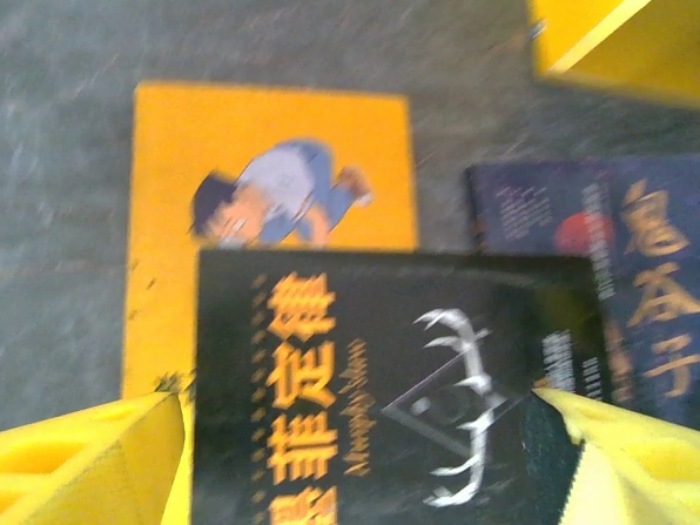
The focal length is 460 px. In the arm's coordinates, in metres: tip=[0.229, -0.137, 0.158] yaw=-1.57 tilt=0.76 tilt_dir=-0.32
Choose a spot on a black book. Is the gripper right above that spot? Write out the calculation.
Black book: pixel (364, 378)
Spot straight below the gripper: (275, 390)
Gap right in the picture ≈ 0.040 m
Gap up in the picture ≈ 0.005 m
Picture right, in the arm's axes = (cos(yaw), sin(yaw)) = (cos(-1.57), sin(-1.57)) = (0.001, -1.000)
Picture up, in the arm's axes = (-sin(yaw), cos(yaw)) = (1.000, 0.001)
Move = gap right × picture right + gap up × picture up = 0.040 × (0.001, -1.000) + 0.005 × (1.000, 0.001) = (0.005, -0.040) m
New position = tip + move = (0.229, -0.137) + (0.005, -0.040) = (0.234, -0.177) m
Length of the move = √(0.005² + (-0.040)²) = 0.040 m
Lined up (within 0.02 m)? 0.040 ≥ 0.02, so no
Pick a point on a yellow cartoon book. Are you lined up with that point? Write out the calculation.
Yellow cartoon book: pixel (242, 166)
Spot straight below the gripper: (275, 390)
Gap right in the picture ≈ -0.018 m
Gap up in the picture ≈ 0.109 m
Picture right, in the arm's axes = (cos(yaw), sin(yaw)) = (cos(-1.57), sin(-1.57)) = (0.001, -1.000)
Picture up, in the arm's axes = (-sin(yaw), cos(yaw)) = (1.000, 0.001)
Move = gap right × picture right + gap up × picture up = -0.018 × (0.001, -1.000) + 0.109 × (1.000, 0.001) = (0.109, 0.018) m
New position = tip + move = (0.229, -0.137) + (0.109, 0.018) = (0.338, -0.119) m
Length of the move = √(0.109² + 0.018²) = 0.110 m
Lined up (within 0.02 m)? 0.110 ≥ 0.02, so no
